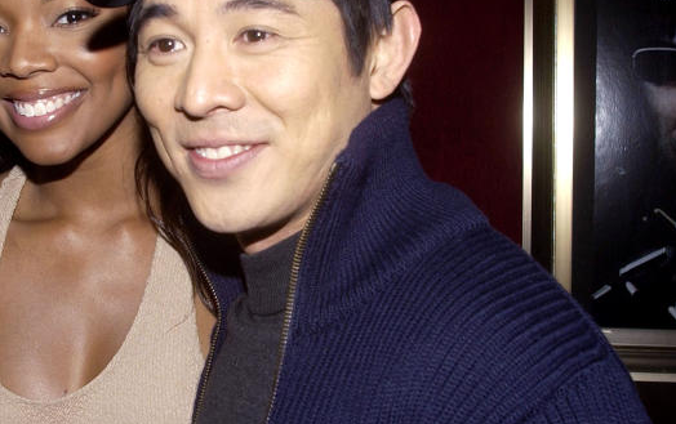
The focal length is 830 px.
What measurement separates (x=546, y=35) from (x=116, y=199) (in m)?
1.71

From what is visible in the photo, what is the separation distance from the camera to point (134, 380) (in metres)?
1.43

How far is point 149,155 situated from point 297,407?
2.77 feet

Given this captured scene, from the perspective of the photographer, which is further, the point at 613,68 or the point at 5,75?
the point at 613,68

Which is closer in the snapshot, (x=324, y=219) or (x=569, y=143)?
(x=324, y=219)

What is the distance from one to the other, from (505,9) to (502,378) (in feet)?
7.41

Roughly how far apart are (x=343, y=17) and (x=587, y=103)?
6.46 ft

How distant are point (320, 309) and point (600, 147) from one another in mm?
2075

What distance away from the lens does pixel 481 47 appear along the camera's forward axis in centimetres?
284

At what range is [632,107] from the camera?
109 inches

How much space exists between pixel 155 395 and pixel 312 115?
0.68 meters

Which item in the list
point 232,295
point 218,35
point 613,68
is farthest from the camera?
point 613,68

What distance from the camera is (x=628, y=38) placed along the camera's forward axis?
2755 mm

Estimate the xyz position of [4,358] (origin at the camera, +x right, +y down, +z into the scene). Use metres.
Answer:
(-0.61, 0.27, 1.50)

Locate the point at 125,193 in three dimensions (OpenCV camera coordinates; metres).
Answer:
(-0.42, -0.04, 1.65)

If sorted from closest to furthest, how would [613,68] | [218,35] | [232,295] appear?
[218,35] < [232,295] < [613,68]

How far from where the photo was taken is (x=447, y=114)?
288 centimetres

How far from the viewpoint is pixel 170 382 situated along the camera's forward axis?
1.43 metres

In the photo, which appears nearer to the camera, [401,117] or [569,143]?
[401,117]

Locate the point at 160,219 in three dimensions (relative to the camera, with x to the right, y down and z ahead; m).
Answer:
(-0.34, 0.01, 1.58)

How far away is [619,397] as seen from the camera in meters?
0.78

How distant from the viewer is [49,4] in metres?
1.41

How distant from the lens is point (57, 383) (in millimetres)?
1489
